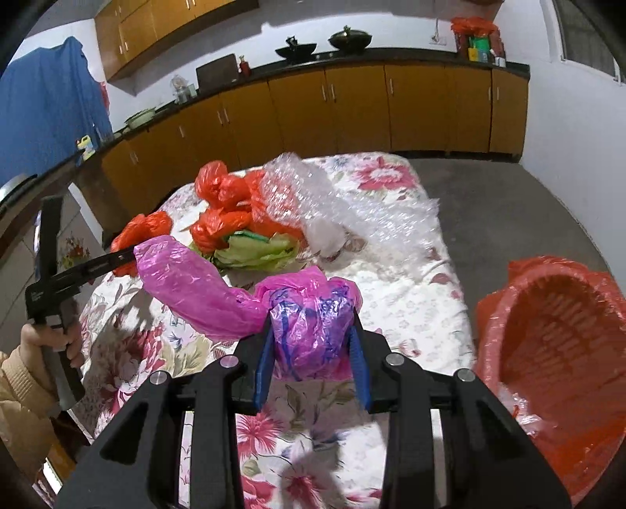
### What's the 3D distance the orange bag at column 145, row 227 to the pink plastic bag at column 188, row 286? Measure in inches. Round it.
9 inches

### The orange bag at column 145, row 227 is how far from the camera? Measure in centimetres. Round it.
25 centimetres

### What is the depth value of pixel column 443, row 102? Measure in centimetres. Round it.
119 centimetres

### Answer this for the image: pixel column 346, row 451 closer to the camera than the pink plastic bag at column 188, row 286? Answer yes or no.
No

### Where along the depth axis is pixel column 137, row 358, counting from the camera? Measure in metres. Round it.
0.20 metres

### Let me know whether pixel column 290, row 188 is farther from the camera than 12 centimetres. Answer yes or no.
Yes

